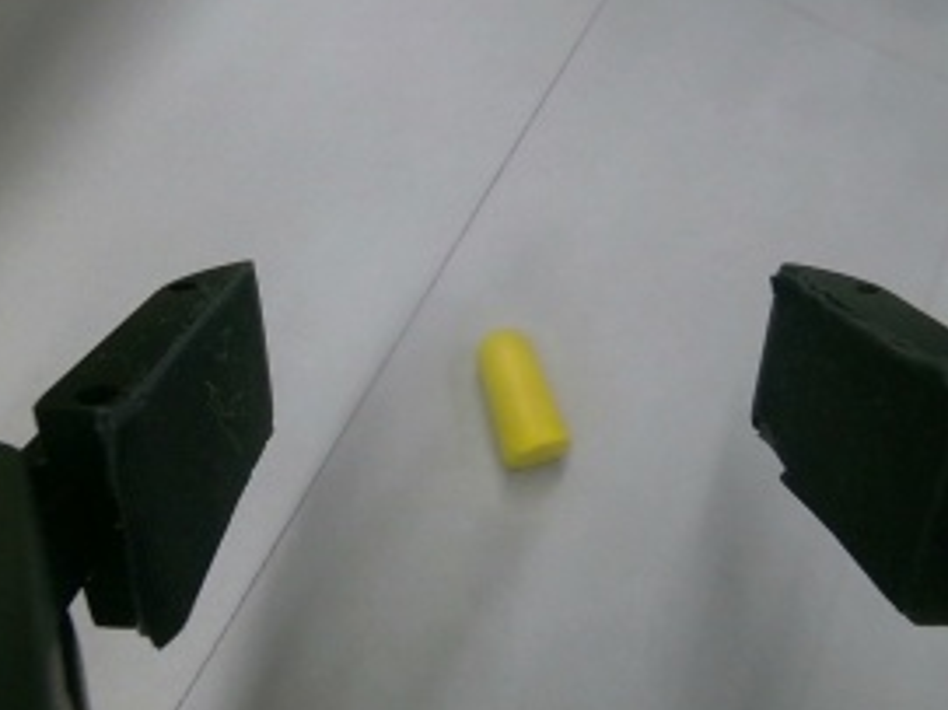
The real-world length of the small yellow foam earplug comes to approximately 25 mm.
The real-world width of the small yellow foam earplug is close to 10 mm.
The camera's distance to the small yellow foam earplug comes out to 130 mm.
